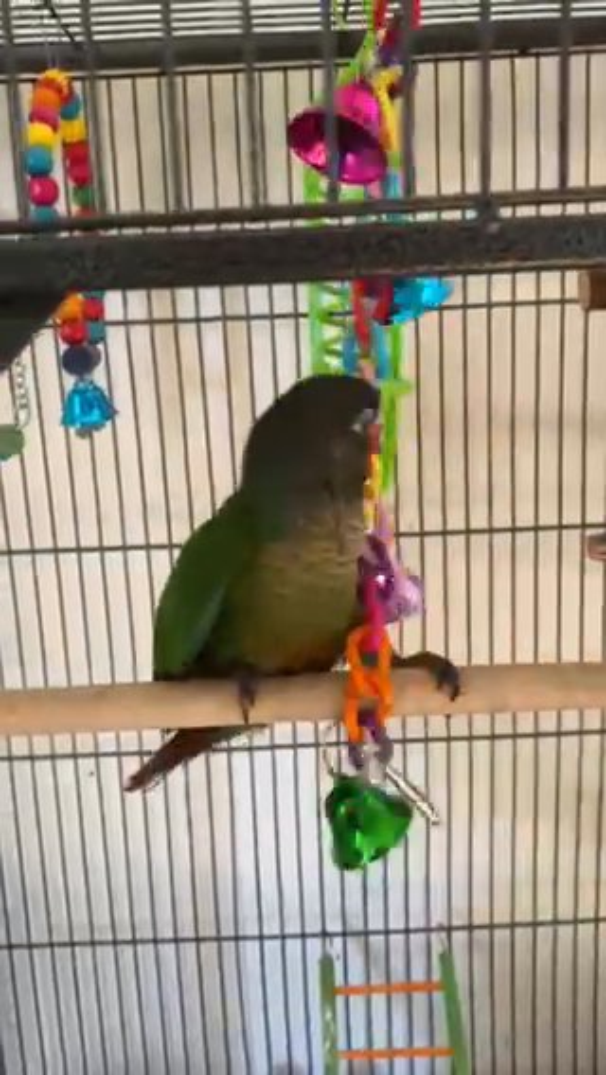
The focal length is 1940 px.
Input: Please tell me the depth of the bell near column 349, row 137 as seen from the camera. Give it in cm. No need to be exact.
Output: 77
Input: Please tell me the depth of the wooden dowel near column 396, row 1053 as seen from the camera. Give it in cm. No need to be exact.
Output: 112
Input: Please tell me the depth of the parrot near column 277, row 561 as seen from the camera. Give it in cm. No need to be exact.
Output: 85
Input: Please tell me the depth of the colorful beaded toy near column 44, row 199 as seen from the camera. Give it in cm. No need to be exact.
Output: 86
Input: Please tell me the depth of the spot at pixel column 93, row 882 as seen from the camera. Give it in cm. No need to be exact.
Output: 127
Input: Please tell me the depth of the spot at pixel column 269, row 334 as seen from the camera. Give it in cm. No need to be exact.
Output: 117
